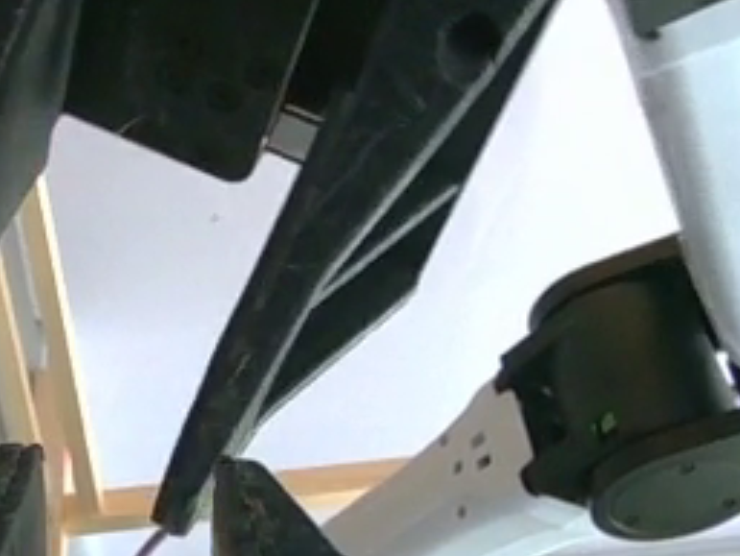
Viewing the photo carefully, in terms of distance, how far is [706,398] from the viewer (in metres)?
0.486

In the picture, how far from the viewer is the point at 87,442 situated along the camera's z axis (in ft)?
2.177

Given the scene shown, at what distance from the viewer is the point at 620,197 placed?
2.883 ft

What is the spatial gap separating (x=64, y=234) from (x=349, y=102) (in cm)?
69.6

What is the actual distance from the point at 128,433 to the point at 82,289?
0.137 m

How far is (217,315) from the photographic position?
2.960ft

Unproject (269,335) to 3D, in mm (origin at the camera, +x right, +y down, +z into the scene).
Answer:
(-15, 8, 178)

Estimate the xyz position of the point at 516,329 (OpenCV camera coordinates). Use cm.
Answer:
(10.1, 3.8, 93.2)

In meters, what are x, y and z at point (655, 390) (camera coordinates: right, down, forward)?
(0.104, 0.043, 0.492)

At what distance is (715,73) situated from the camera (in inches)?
13.81

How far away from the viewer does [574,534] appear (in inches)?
20.89

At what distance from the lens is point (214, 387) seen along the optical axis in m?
0.177

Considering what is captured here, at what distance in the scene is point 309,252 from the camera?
180 millimetres

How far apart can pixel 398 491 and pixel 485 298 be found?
1.145 ft

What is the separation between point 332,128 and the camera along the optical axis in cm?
18.1

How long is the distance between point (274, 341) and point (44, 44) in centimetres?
6.0

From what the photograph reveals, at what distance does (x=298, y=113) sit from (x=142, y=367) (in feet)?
2.348
